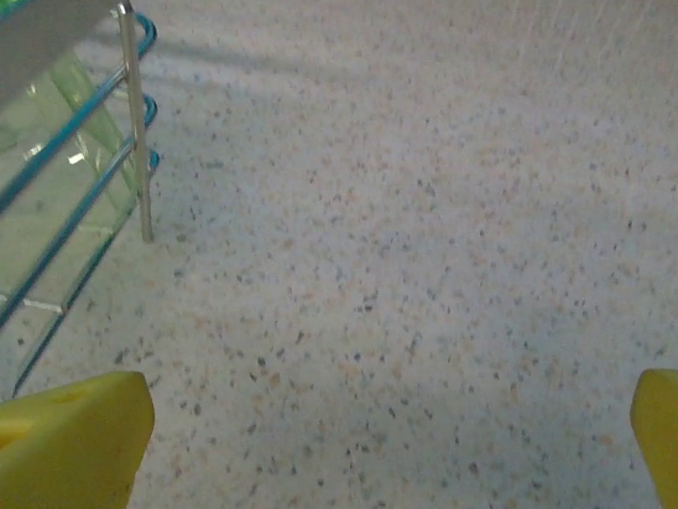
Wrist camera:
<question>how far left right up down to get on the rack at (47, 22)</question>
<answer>Left: 0.073 m, up: 0.064 m.</answer>
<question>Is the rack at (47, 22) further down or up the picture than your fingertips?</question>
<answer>Up.</answer>
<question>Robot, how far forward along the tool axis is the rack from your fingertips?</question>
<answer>0.042 m.</answer>
